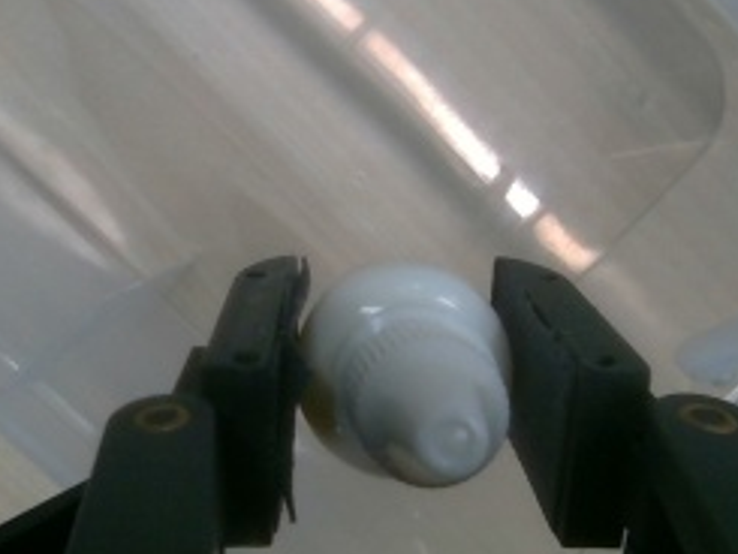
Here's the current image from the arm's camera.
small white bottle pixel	(405, 368)
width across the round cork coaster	can't see any round cork coaster
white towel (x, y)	not in the image
